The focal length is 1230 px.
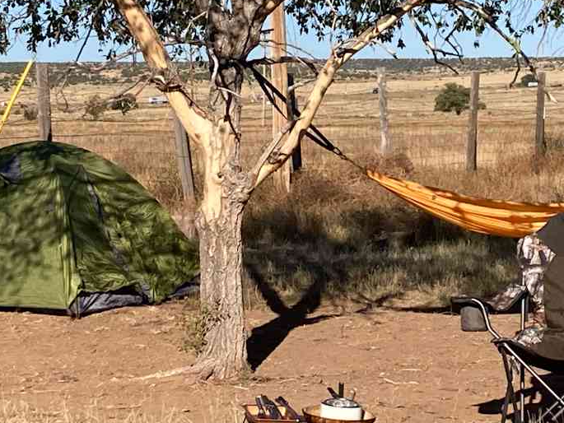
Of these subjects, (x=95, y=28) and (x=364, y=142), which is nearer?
(x=95, y=28)

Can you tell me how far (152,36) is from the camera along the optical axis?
6654 millimetres

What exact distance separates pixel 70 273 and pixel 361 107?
1412 inches

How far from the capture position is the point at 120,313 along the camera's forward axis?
836cm

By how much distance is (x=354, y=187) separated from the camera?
12.4 m

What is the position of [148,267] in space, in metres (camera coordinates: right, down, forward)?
(-0.94, 0.40, 8.79)

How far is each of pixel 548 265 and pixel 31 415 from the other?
2536 millimetres

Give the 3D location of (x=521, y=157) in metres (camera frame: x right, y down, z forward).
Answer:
(2.88, -0.65, 14.59)

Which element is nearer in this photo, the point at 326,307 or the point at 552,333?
the point at 552,333

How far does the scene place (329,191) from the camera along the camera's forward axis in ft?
39.6

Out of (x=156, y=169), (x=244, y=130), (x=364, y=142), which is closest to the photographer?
(x=156, y=169)

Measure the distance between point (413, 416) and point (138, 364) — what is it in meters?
1.92

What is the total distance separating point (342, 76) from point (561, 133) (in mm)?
16842

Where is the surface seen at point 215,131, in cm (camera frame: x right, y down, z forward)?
(-35, -43, 658)

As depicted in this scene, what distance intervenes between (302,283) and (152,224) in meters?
1.25

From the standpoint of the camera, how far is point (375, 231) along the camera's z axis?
37.0 feet

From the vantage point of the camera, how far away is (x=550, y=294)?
19.0 ft

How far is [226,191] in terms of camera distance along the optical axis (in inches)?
258

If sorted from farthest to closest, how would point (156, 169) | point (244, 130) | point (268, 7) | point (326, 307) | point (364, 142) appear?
point (244, 130)
point (364, 142)
point (156, 169)
point (326, 307)
point (268, 7)

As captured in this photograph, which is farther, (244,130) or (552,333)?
(244,130)

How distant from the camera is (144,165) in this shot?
14868mm

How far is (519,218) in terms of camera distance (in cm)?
721

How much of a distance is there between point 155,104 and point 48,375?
1.64m
